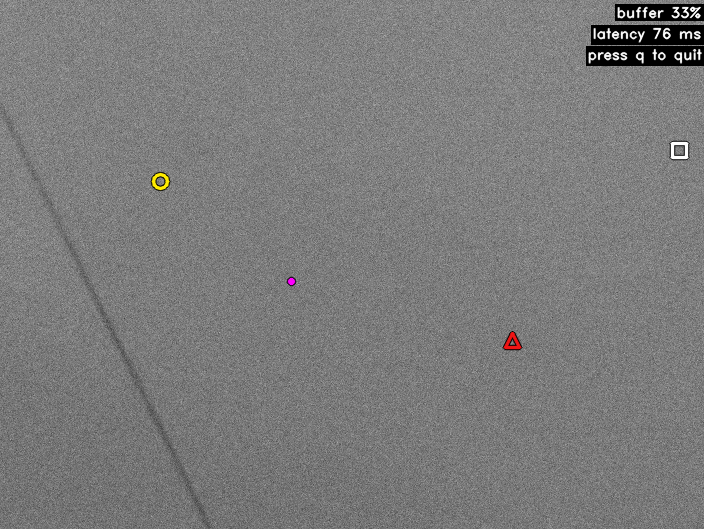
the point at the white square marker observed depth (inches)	19
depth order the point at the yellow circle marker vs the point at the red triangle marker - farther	point at the yellow circle marker
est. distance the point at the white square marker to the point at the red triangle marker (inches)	4
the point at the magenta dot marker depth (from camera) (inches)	25
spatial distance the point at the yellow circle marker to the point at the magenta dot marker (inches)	4
